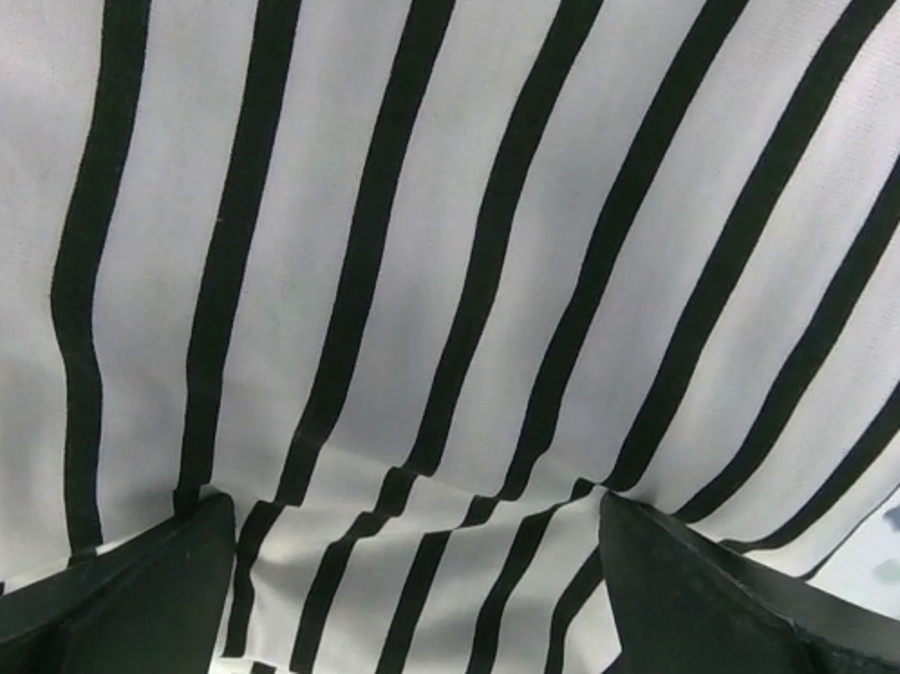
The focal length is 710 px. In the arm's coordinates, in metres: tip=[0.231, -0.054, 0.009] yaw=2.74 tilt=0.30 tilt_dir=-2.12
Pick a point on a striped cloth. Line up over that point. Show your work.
Striped cloth: at (411, 268)
Spot straight below the gripper: (412, 510)
Error right in the image ≈ 0.000 m
Error up in the image ≈ 0.054 m
Image right, in the arm's axes = (cos(yaw), sin(yaw)) = (cos(2.74), sin(2.74)) = (-0.920, 0.391)
Image up, in the arm's axes = (-sin(yaw), cos(yaw)) = (-0.391, -0.920)
Move = error right × image right + error up × image up = 0.000 × (-0.920, 0.391) + 0.054 × (-0.391, -0.920) = (-0.021, -0.050) m
New position = tip + move = (0.231, -0.054) + (-0.021, -0.050) = (0.210, -0.104) m
Length of the move = √((-0.021)² + (-0.050)²) = 0.054 m
Already lined up (within 0.02 m)? 0.054 ≥ 0.02, so no
